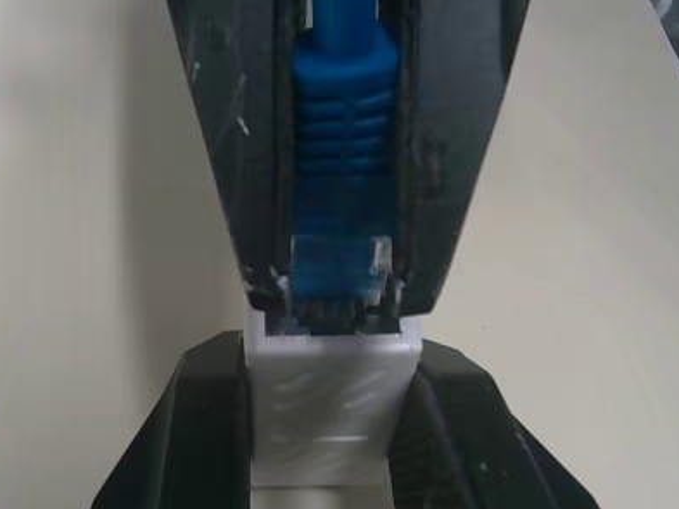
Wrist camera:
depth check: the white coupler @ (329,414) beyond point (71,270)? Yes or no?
no

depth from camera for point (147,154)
5.8 inches

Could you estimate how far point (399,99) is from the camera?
2.5 inches

